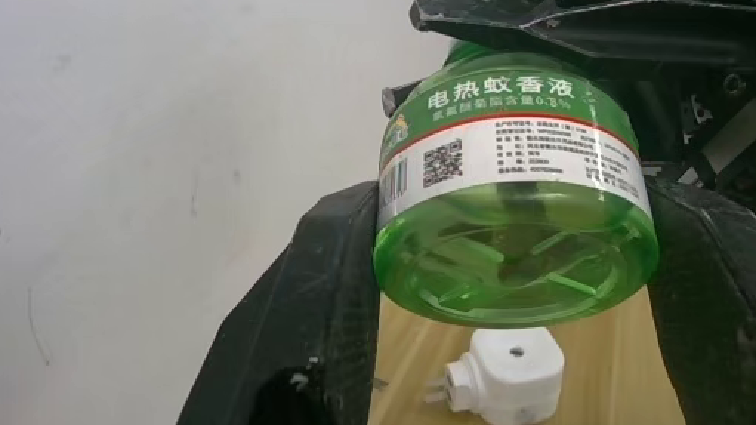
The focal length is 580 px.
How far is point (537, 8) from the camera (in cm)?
9.2
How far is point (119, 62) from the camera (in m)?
0.21
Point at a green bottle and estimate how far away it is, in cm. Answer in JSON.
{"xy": [508, 205], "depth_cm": 7.5}
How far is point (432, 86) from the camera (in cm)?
9.2
